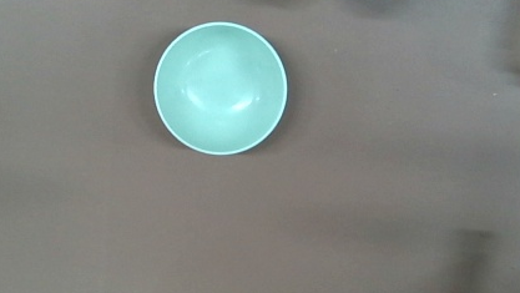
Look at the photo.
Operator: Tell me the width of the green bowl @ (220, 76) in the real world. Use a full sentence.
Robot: The width across the green bowl @ (220, 76) works out to 0.136 m.
